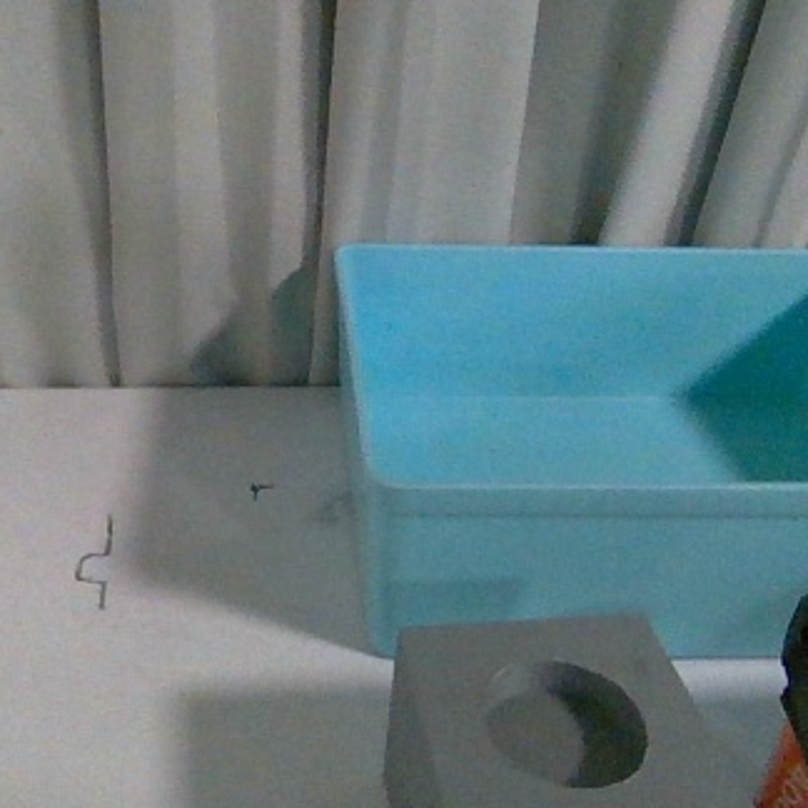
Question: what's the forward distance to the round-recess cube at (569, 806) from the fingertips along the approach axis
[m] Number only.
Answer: 0.102

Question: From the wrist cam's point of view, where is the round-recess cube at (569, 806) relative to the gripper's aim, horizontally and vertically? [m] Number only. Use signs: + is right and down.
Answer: (0.074, 0.165)

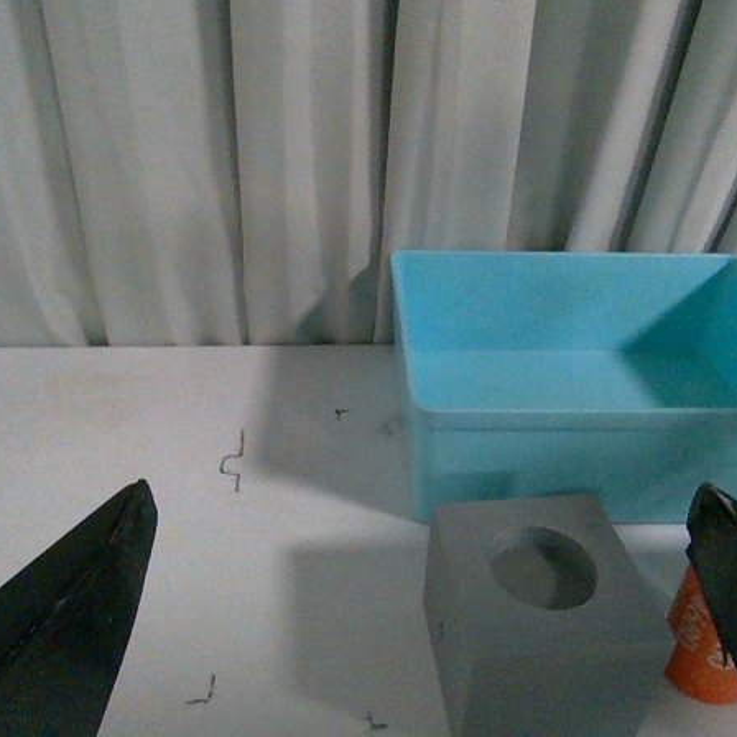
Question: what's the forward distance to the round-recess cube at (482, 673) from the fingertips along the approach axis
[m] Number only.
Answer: 0.089

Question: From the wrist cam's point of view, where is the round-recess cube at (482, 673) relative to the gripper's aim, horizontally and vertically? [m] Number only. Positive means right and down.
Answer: (0.046, 0.179)

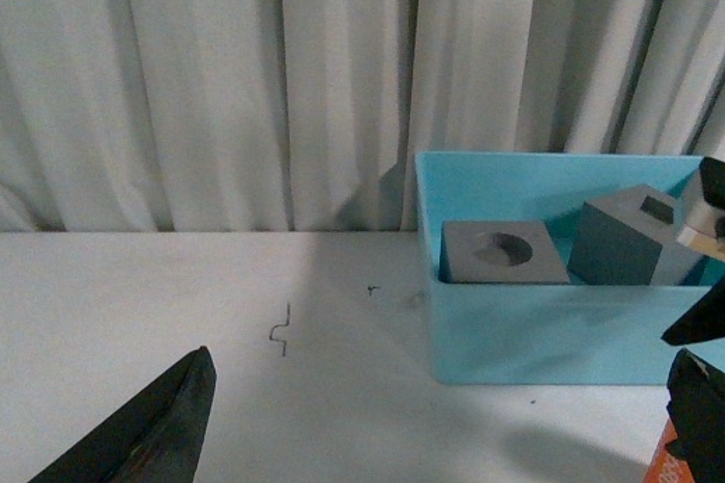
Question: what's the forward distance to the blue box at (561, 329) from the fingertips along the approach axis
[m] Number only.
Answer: 0.237

